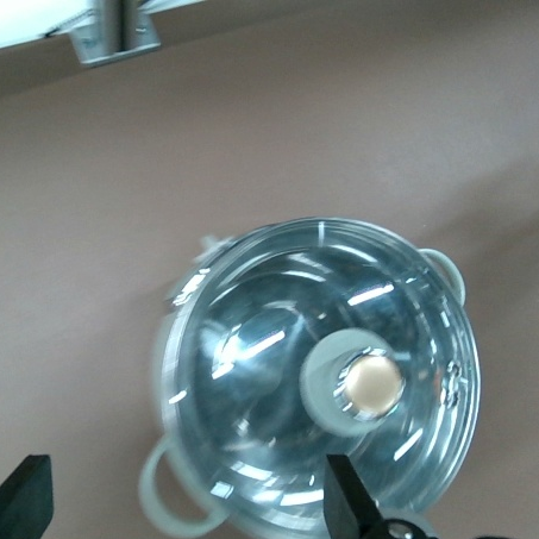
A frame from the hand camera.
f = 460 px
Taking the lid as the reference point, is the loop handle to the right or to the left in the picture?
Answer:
left
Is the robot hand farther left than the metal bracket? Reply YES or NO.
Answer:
NO.
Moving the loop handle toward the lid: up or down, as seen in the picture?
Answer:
up
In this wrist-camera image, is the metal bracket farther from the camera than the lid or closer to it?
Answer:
farther
